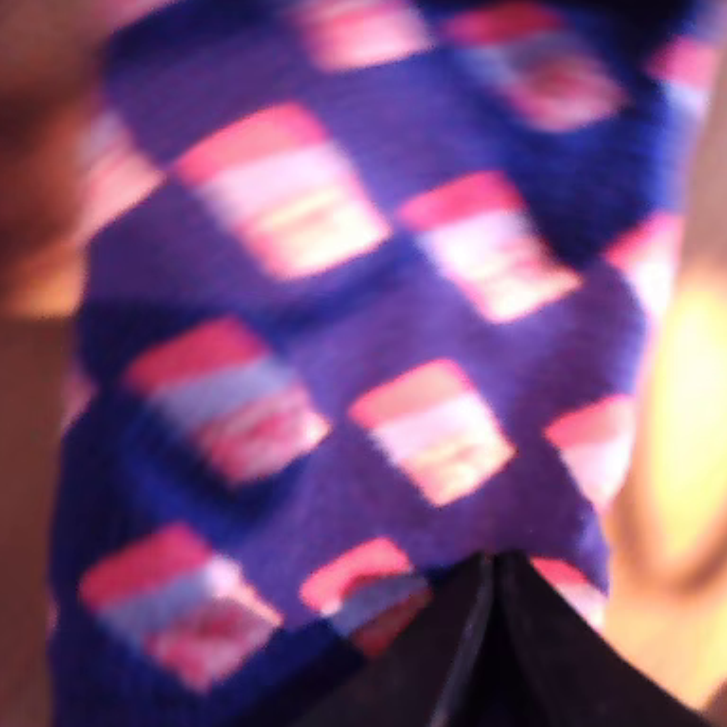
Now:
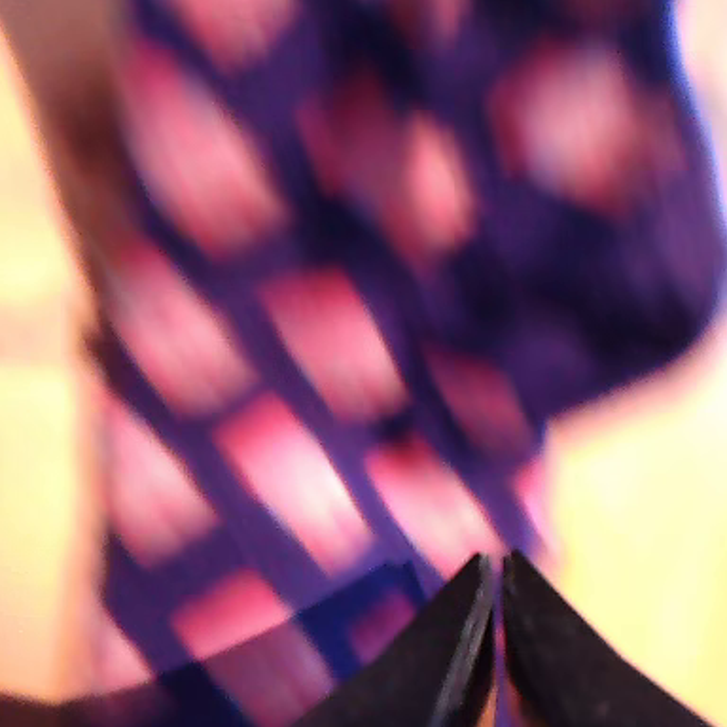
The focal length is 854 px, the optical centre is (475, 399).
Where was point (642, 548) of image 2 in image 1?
[712, 503]
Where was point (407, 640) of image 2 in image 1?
on the gripper
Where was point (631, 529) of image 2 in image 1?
[696, 478]
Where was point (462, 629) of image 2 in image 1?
on the gripper
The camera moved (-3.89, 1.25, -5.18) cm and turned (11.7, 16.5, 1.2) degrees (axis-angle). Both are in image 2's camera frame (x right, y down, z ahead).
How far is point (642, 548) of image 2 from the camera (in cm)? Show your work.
In image 1: (712, 503)
Lens distortion: small
With the camera's turn undone = (712, 503) rotated by (-11.7, -16.5, -1.2) degrees = (468, 678)
Shift in x = 468 - 642 = -174 px
Pixels from centre = 468 - 475 = -7 px
Depth = (focal length * move right - pixels from centre * move ahead) / shift = (854 * (-3.89) - (-7) * (-5.18)) / (-174) = (-3322.06 - 36.26) / (-174) = -3358.32 / (-174) = 19.3 cm
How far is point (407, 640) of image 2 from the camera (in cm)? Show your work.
In image 1: it moves with the camera, so can't triangulate
Depth by eye ~ 10.1 cm
